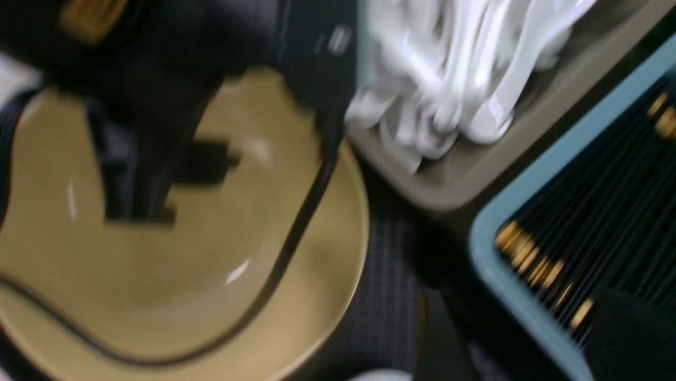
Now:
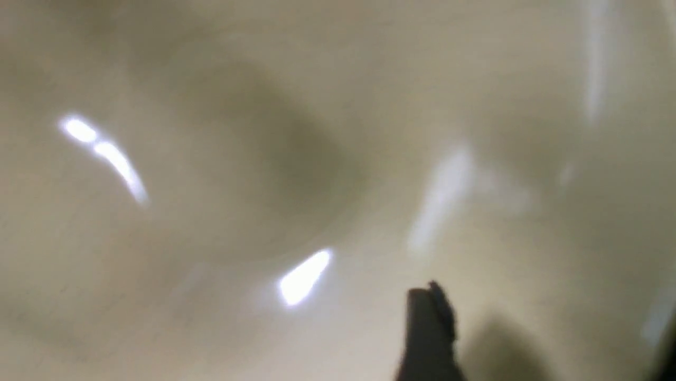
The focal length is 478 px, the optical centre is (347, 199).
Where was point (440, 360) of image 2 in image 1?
on the gripper
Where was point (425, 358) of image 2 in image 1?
on the gripper
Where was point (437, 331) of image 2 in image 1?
on the gripper
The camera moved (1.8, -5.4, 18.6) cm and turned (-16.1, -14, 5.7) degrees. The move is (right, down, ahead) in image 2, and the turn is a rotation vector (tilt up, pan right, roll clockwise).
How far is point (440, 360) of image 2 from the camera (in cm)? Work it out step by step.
Match in image 1: it moves with the camera, so can't triangulate
Depth by eye ~ 8.6 cm
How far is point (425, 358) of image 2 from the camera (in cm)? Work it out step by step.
Match in image 1: it moves with the camera, so can't triangulate
Depth by eye ~ 8.6 cm
